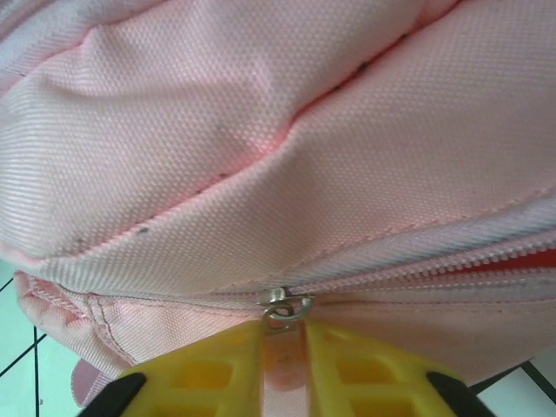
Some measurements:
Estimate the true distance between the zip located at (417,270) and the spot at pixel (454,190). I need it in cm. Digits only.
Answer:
2.1
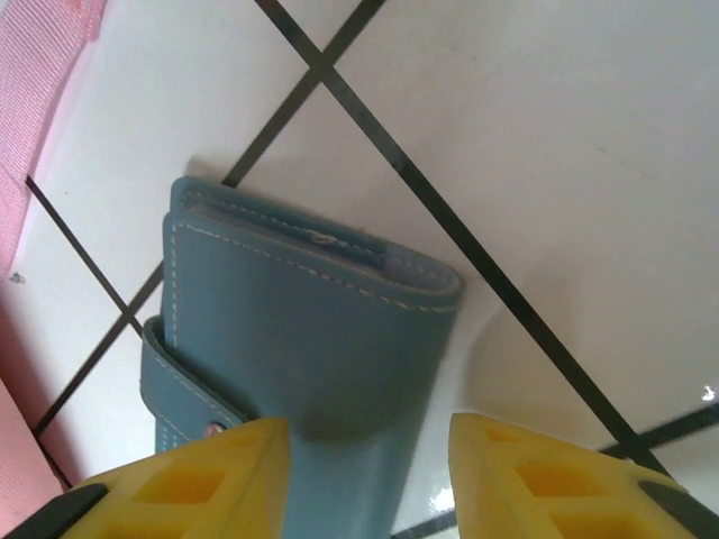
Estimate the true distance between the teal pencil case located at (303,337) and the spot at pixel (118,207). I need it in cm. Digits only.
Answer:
7.7
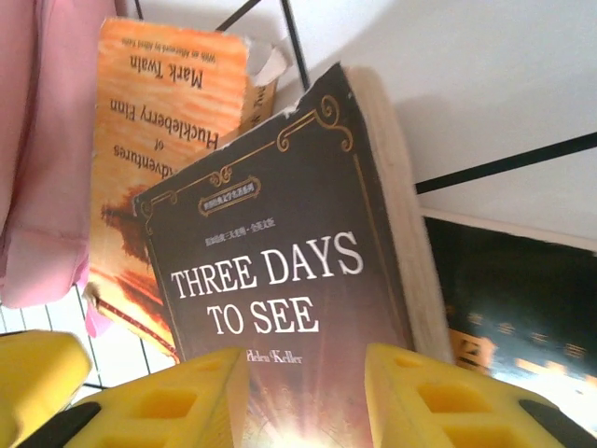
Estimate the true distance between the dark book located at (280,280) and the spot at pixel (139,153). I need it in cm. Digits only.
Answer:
11.3
